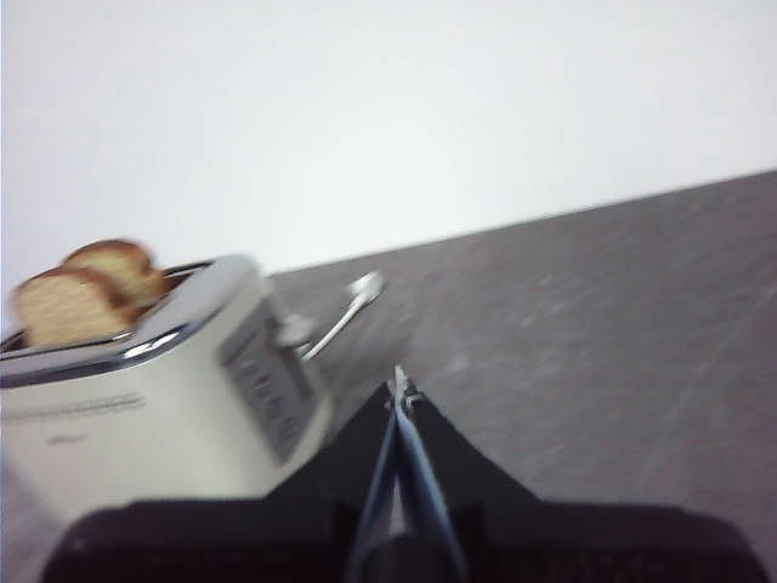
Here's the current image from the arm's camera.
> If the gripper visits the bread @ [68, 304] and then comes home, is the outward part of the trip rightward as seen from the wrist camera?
no
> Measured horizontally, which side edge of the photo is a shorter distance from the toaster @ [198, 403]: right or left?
left
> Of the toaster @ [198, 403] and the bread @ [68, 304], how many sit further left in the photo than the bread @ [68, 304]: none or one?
none
